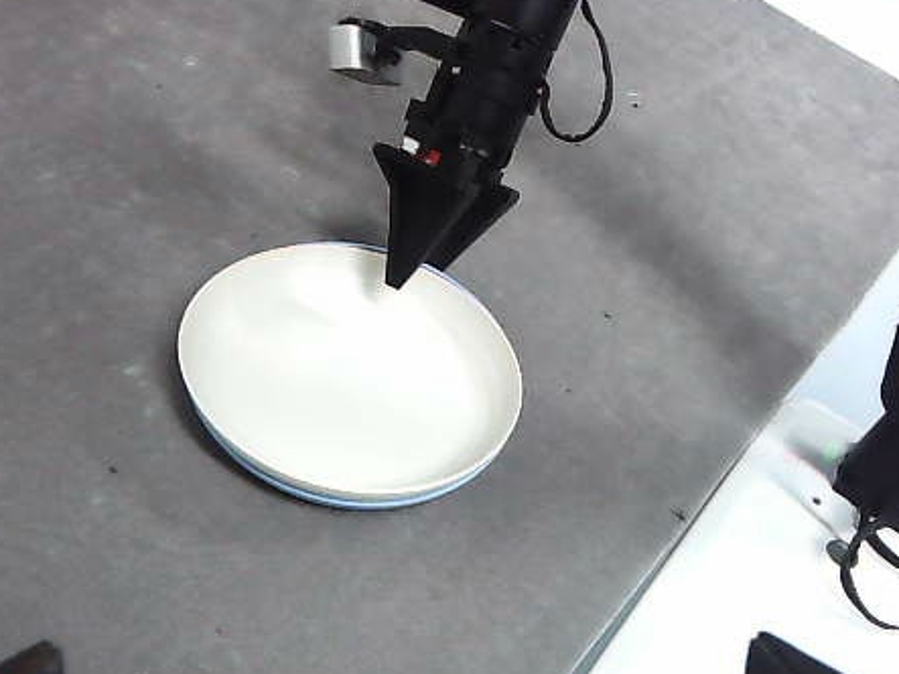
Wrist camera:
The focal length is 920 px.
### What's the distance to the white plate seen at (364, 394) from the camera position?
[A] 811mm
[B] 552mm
B

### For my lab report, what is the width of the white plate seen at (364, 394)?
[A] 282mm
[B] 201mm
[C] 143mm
B

